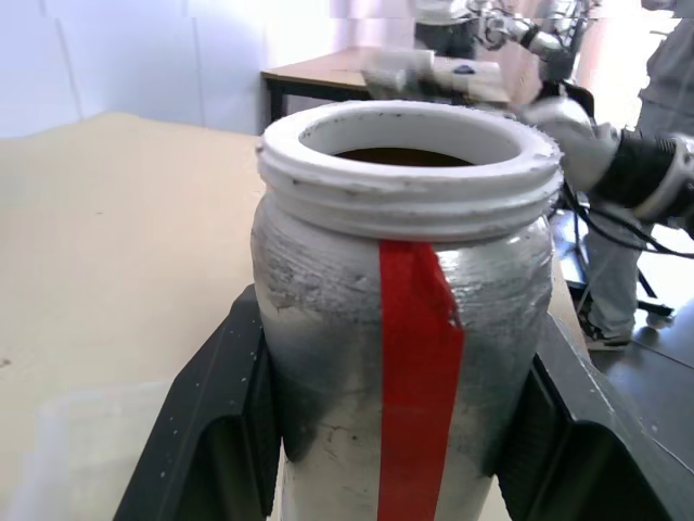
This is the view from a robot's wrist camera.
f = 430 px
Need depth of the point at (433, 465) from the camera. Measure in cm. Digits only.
6.5
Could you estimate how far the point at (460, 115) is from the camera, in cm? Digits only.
6.9
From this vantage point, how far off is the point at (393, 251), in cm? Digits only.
5.4
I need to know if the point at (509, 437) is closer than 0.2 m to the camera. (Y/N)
Y
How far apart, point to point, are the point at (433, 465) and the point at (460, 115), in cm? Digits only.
5.5
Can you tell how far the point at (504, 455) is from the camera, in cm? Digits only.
7.2
